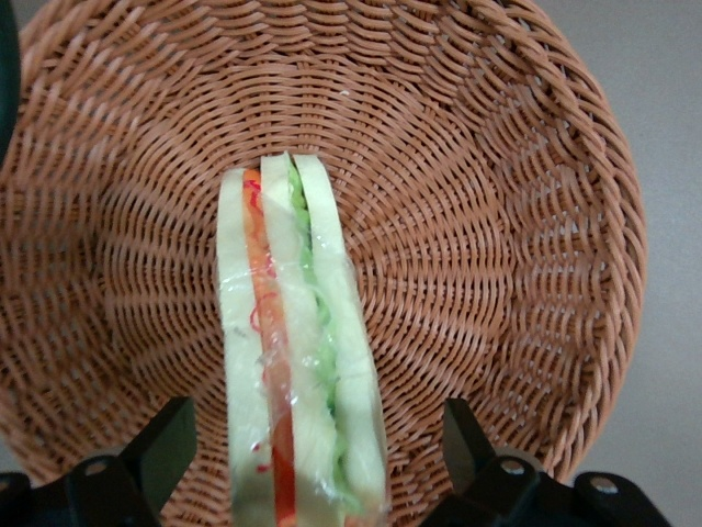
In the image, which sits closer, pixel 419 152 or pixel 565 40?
pixel 565 40

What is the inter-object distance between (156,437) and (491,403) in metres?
0.160

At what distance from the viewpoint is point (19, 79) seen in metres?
0.165

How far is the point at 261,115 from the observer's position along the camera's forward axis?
207mm

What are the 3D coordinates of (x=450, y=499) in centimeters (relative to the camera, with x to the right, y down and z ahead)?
(2.0, 4.7, 8.7)

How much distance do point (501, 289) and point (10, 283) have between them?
23.2cm

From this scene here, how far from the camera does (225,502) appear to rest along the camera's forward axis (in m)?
0.218

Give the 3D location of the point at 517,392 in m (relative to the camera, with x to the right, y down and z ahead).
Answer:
(0.080, 0.060, 0.207)

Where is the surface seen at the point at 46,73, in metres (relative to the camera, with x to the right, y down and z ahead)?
(-0.125, -0.080, 0.172)

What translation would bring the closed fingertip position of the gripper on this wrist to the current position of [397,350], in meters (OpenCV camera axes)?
(0.035, -0.010, 0.060)

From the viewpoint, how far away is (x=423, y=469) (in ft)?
0.717

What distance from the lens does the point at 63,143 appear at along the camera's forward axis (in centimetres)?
19.0

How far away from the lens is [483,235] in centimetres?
21.2

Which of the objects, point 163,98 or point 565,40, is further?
point 163,98

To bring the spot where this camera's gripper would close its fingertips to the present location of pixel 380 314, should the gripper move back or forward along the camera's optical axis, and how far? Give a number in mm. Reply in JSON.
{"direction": "forward", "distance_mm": 56}

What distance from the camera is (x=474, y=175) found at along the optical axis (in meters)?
0.209

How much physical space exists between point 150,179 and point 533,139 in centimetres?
18.2

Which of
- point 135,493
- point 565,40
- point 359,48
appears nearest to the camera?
point 135,493

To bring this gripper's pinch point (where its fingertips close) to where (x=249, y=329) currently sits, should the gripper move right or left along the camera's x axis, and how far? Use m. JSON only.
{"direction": "left", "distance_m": 0.023}

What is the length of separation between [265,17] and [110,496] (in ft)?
0.618

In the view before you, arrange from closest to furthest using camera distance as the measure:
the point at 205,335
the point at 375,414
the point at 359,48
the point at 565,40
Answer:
the point at 375,414
the point at 565,40
the point at 359,48
the point at 205,335

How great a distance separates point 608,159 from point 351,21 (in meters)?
0.123

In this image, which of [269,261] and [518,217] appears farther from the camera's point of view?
[518,217]

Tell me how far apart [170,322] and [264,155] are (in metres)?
0.100

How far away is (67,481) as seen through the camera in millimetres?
101

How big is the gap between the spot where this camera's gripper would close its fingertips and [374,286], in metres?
0.074

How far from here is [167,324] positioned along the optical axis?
0.727ft
